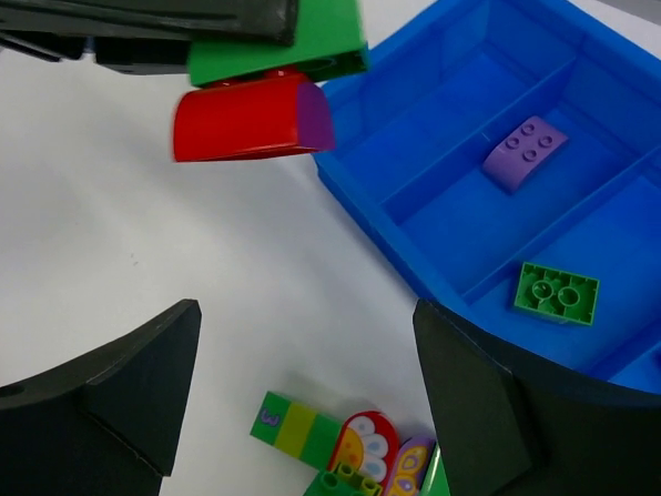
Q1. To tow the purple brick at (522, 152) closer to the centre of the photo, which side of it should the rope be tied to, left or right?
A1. left

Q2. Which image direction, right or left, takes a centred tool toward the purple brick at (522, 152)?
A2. right

